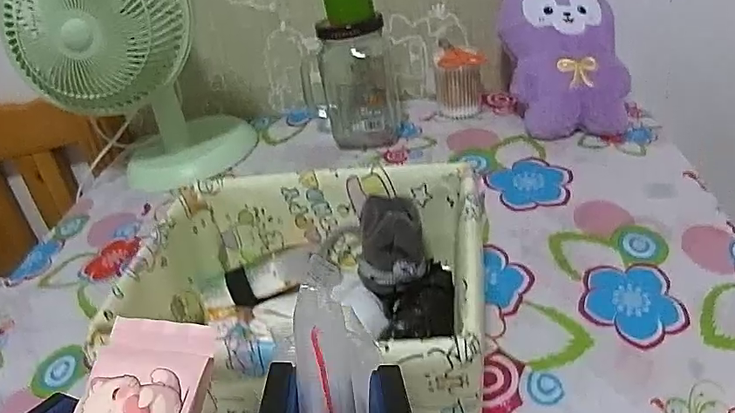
which is bigger, the purple plush toy or the grey bundled cloth at (391,233), in real life?
[A] the grey bundled cloth [B] the purple plush toy
B
Which direction in the image, down or up, should the purple plush toy be moved toward the grey bundled cloth at (391,233)?
[A] up [B] down
B
Moving the purple plush toy toward the grey bundled cloth at (391,233): is that a move to the left or to the right in this view?
[A] left [B] right
A
in terms of distance from the camera, is the purple plush toy farther or closer than the grey bundled cloth at (391,233)?
[A] farther [B] closer
A
